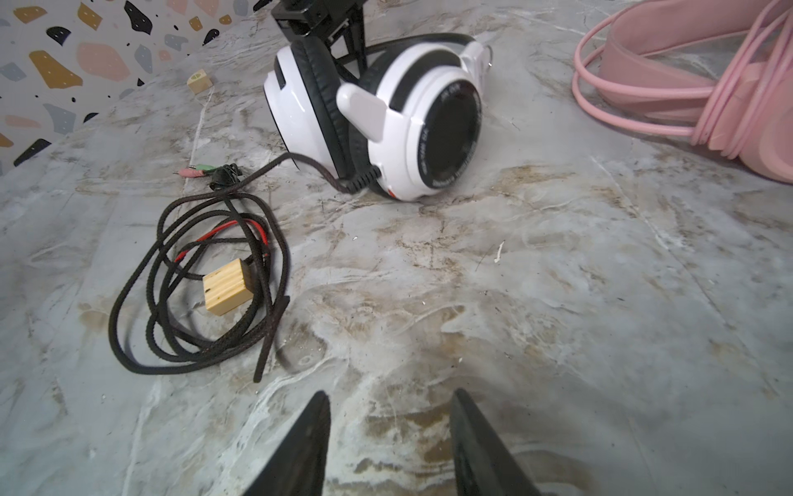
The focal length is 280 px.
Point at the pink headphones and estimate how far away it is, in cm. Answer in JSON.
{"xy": [662, 87], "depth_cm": 20.0}
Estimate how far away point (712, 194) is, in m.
0.20
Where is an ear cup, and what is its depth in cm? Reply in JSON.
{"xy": [312, 56], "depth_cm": 17.5}
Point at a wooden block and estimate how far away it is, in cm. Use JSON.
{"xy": [227, 283], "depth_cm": 21.0}
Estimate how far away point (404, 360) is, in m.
0.17
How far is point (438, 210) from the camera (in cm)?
22.7
